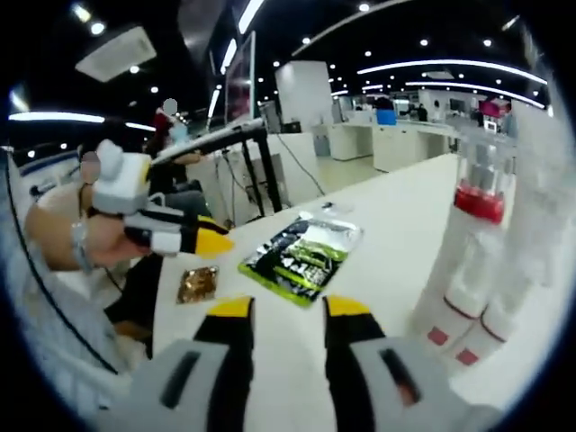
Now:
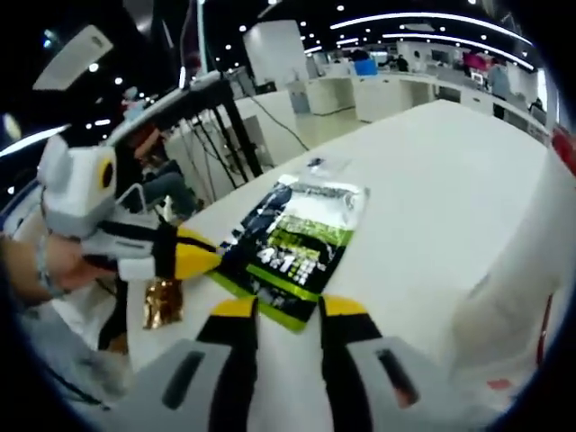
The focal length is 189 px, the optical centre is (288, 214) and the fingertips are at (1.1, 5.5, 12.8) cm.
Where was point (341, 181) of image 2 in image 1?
[345, 221]
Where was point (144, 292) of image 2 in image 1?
[182, 274]
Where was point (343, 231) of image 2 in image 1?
[341, 252]
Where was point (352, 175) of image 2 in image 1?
[354, 218]
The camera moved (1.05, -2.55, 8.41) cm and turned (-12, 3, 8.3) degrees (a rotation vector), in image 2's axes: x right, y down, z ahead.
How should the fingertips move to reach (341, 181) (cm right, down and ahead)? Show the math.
Same point in image 1: (345, 221)
Lens distortion: small
With the camera's turn undone = (345, 221) rotated by (12, -3, -8.3) degrees = (333, 174)
Disparity in x = 333 - 341 = -8 px, too small to triangulate
Estimated depth ≈ 22.8 cm
Right of the camera ≈ 6.6 cm
Down from the camera ≈ -4.1 cm
From the fingertips = (right, down, depth) - fingertips = (6.6, -4.1, 22.8) - (1.1, 5.5, 12.8) = (5.5, -9.6, 10.0) cm
Between the fingers? no
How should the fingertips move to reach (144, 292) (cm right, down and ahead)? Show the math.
Same point in image 1: (182, 274)
Lens distortion: too large to triangulate
Estimated depth ≈ 16.9 cm
Right of the camera ≈ -18.0 cm
Down from the camera ≈ 9.8 cm
From the fingertips = (right, down, depth) - fingertips = (-18.0, 9.8, 16.9) - (1.1, 5.5, 12.8) = (-19.1, 4.3, 4.1) cm
Between the fingers? no
